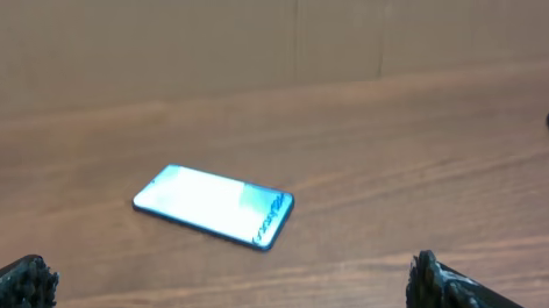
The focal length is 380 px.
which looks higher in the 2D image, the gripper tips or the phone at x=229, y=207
The phone at x=229, y=207.
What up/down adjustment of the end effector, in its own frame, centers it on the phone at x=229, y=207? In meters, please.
0.151 m down.
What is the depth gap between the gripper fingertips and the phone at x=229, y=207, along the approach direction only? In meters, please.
0.239 m forward.
